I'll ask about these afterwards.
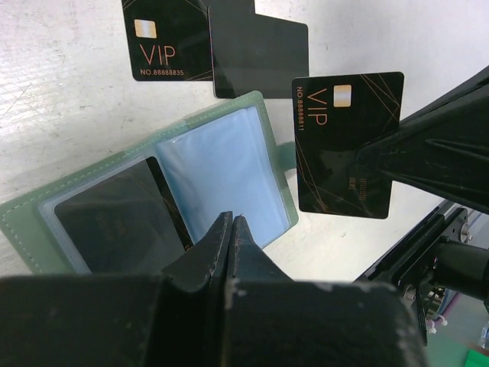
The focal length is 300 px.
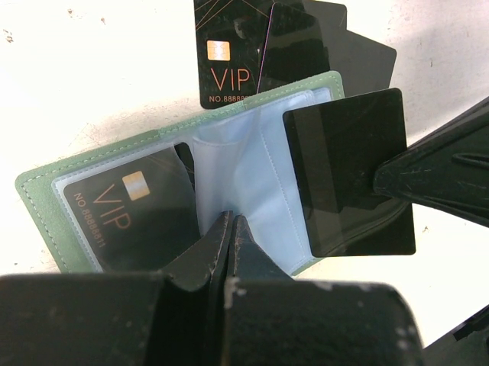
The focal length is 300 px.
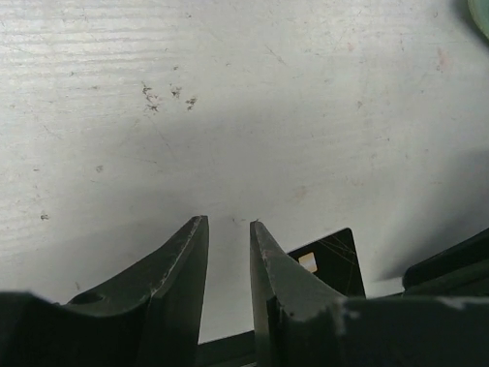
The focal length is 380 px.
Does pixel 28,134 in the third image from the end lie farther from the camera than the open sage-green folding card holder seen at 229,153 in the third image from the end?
No
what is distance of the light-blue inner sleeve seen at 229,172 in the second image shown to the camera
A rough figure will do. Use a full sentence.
The camera is separated from the light-blue inner sleeve seen at 229,172 in the second image shown by 6 inches.
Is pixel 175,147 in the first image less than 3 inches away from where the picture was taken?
No
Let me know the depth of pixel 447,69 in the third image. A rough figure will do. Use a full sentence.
Measured from the camera, pixel 447,69 in the third image is 8 inches away.
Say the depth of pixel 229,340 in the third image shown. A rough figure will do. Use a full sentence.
Pixel 229,340 in the third image shown sits 7 inches from the camera.
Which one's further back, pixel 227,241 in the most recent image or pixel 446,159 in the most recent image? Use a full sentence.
Of pixel 227,241 in the most recent image and pixel 446,159 in the most recent image, the one with the larger depth is pixel 446,159 in the most recent image.
